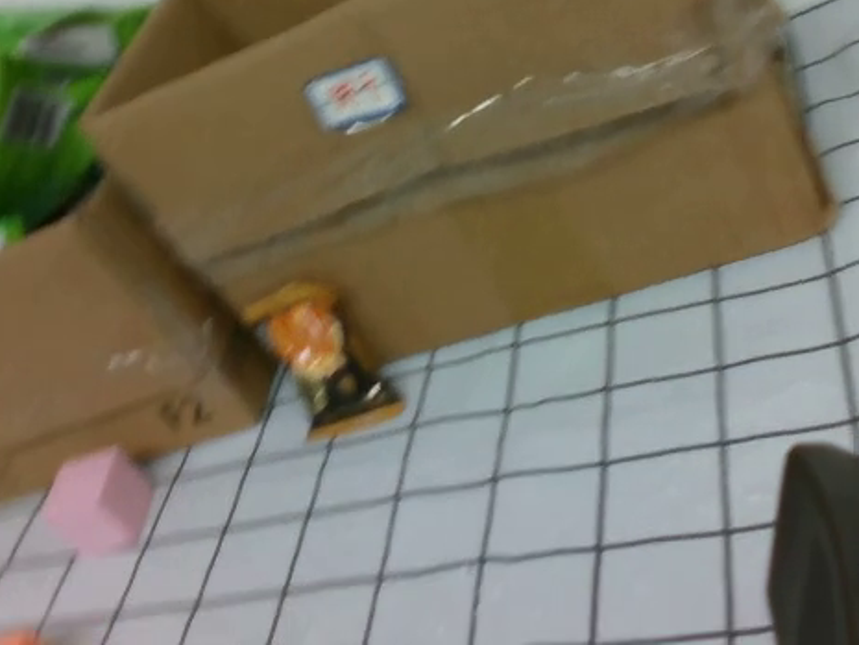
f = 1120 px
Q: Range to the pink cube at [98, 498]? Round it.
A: approx. 55 cm
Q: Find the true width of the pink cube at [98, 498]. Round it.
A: approx. 5 cm
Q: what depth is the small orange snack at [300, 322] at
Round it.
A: approx. 54 cm
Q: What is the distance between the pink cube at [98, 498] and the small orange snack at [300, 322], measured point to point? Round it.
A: approx. 13 cm
